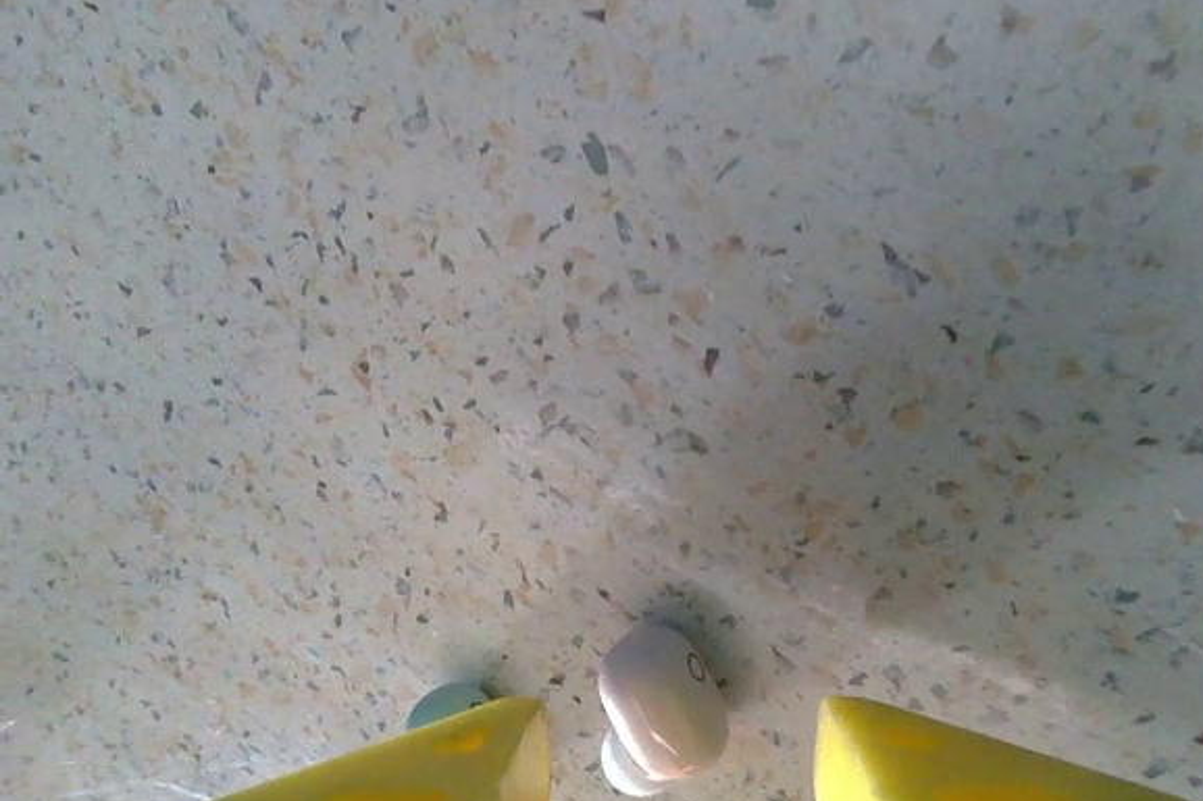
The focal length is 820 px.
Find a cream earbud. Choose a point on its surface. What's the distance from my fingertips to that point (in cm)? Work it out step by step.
Where the fingertips would meet: at (681, 739), depth ≈ 9.3 cm
Cream earbud: at (662, 704), depth ≈ 10.9 cm
Ahead = object depth - fingertip depth = 10.9 - 9.3 = 1.6 cm
Right of the fingertips ≈ -0.2 cm
Down from the fingertips ≈ 0.1 cm
Total distance = sqrt(ahead^2 + right^2 + down^2) = sqrt(1.6^2 + (-0.2)^2 + 0.1^2) = 1.6 cm
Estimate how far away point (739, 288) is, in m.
0.10
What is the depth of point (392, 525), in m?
0.13
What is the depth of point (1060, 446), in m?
0.09
